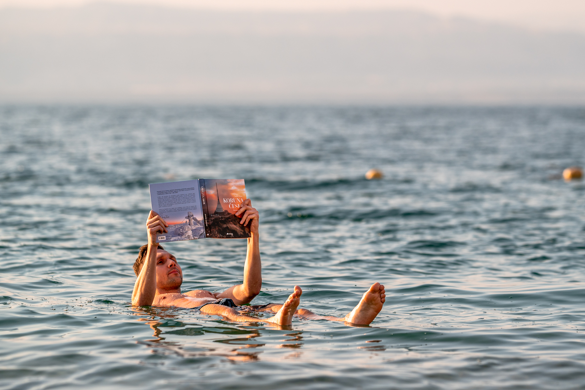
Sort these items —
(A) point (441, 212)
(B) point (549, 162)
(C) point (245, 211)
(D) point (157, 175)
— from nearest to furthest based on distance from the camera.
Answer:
(C) point (245, 211) < (A) point (441, 212) < (D) point (157, 175) < (B) point (549, 162)

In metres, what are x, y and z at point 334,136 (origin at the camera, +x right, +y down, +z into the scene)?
(3.85, -5.30, 56.58)

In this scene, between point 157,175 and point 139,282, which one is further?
point 157,175

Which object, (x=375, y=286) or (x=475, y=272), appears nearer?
(x=375, y=286)

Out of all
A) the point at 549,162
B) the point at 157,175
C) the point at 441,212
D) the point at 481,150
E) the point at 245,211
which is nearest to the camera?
the point at 245,211

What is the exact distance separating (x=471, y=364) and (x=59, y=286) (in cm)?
641

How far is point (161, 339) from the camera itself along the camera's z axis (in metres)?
6.87

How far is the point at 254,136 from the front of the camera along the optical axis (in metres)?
55.9

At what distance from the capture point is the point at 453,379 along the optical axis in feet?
18.9

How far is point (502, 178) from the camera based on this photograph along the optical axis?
26143 mm

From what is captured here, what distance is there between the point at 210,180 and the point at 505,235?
9371 mm

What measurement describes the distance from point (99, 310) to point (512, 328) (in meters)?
5.24

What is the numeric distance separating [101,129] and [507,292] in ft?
196

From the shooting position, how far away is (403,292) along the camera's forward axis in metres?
9.48

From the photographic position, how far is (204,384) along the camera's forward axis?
5532 millimetres

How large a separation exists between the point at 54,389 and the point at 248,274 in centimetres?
274

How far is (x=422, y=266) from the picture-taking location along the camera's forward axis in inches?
449

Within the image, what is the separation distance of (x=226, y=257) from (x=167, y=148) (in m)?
29.0

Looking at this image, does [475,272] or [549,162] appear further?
[549,162]

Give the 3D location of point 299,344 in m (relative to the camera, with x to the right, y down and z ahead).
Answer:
(0.07, 1.61, 6.71)

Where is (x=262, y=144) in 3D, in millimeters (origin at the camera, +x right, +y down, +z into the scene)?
(-2164, -3703, 45344)

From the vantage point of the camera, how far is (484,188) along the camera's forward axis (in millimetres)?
23061

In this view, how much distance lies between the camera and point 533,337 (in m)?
7.13
